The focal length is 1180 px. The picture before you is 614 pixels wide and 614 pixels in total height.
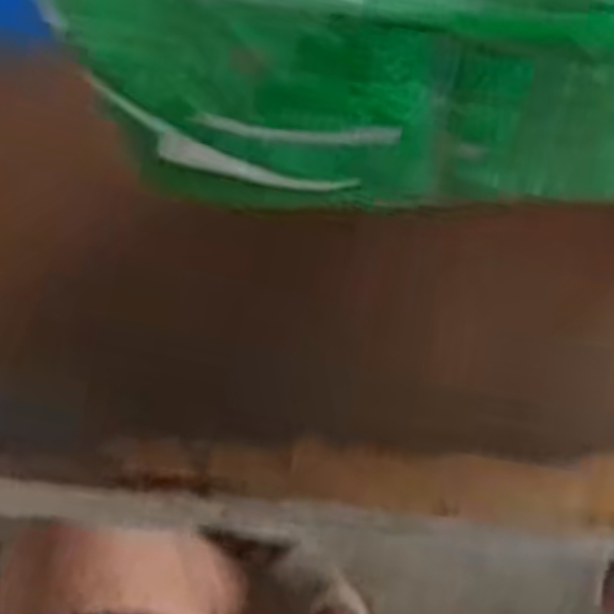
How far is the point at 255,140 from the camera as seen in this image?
0.358m

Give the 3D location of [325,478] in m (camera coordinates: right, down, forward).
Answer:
(0.008, 0.062, 0.449)

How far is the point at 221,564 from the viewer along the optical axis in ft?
2.538

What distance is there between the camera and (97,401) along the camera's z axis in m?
0.501

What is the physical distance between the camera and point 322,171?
1.220ft

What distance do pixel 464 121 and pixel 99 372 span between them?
222 mm

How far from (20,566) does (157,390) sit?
254 millimetres

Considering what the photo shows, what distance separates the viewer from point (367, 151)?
35.7cm

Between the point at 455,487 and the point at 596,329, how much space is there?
0.081 meters

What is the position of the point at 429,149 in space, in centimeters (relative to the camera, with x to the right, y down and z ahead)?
(3.7, -4.7, 35.3)

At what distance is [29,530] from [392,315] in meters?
0.327

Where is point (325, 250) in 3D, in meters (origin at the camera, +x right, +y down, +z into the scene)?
(0.008, -0.024, 0.494)

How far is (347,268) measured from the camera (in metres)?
0.491

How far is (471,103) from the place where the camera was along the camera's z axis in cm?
32.8

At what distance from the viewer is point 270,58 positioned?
0.319 meters

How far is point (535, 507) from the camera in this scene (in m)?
0.438

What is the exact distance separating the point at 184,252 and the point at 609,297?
0.176m

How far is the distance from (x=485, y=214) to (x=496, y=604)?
759 millimetres
